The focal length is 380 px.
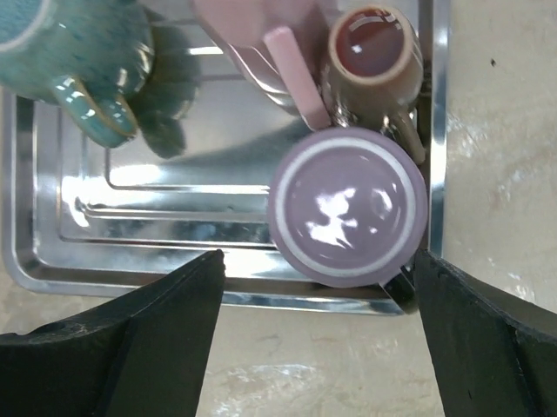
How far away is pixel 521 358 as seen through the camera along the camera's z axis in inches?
2.45

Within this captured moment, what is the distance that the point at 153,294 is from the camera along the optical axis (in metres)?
0.092

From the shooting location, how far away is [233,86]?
0.295m

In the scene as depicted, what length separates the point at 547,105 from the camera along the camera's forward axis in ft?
0.780

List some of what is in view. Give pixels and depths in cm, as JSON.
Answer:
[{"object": "purple mug", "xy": [347, 204], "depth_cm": 18.5}, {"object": "upright brown mug", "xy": [374, 52], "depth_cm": 18.3}]

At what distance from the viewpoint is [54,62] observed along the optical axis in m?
0.241

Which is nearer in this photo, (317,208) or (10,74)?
(317,208)

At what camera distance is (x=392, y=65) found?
18.1cm

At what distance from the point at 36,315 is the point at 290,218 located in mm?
270

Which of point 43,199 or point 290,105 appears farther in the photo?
point 43,199

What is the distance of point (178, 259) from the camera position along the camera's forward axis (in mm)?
307

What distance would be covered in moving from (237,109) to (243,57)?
0.071 m

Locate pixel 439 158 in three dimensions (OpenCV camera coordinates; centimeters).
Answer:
(11.0, -3.4, 24.8)

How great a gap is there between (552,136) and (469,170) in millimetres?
59

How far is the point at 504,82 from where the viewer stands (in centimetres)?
24.5

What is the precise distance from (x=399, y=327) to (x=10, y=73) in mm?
299

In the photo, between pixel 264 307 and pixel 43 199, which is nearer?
pixel 264 307

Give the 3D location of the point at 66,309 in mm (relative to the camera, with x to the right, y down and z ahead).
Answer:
(-175, 85, 332)
